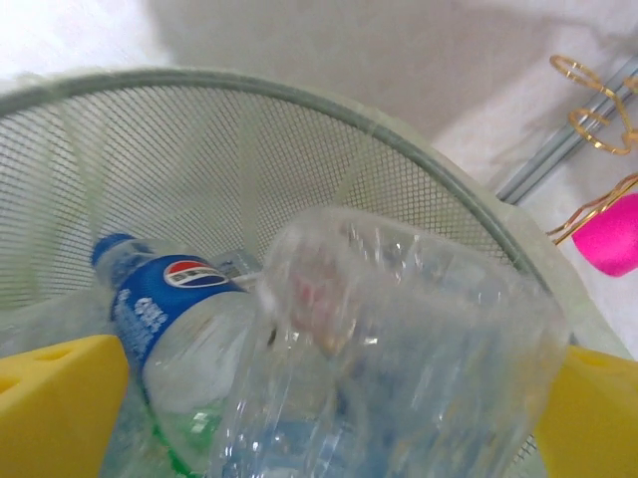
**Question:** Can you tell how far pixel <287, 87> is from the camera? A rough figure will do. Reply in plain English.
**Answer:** Looking through the camera, pixel <287, 87> is about 0.21 m away.

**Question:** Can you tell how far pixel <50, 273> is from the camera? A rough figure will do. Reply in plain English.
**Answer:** Looking through the camera, pixel <50, 273> is about 0.19 m away.

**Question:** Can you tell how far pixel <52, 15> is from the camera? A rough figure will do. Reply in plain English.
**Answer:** Looking through the camera, pixel <52, 15> is about 0.31 m away.

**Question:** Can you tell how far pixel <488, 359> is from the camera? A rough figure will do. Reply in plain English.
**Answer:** Looking through the camera, pixel <488, 359> is about 0.09 m away.

